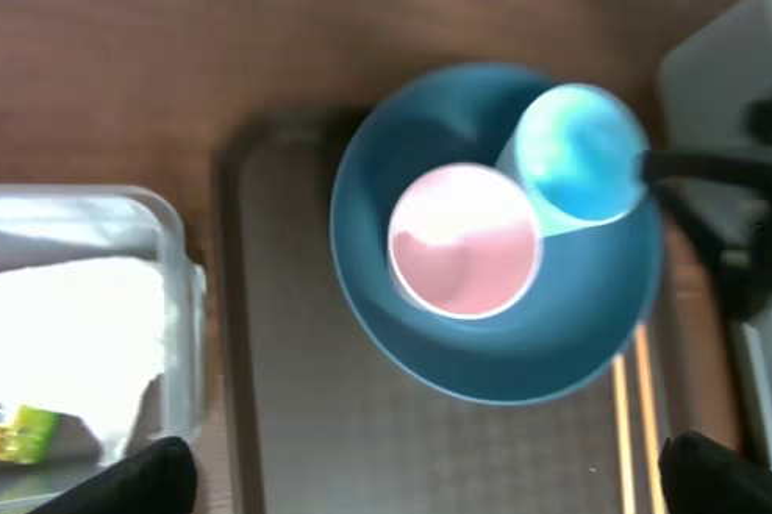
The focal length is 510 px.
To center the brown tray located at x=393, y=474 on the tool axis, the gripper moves 22 mm left and 169 mm down.
